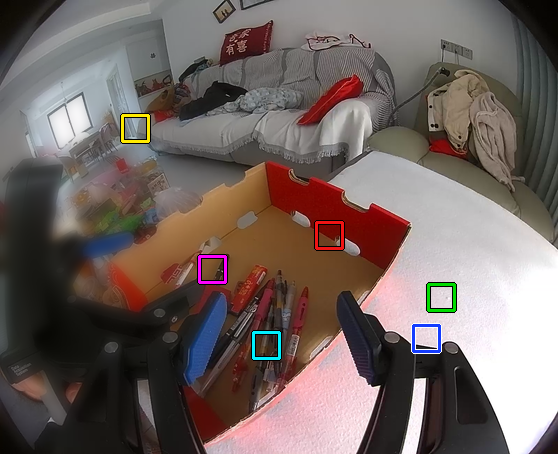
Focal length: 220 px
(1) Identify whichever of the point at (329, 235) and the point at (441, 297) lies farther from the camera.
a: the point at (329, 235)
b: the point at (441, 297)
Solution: a
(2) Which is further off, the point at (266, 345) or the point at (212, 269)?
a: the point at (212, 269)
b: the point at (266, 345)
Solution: a
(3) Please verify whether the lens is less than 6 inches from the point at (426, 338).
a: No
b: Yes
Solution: a
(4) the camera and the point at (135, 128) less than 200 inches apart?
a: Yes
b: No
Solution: a
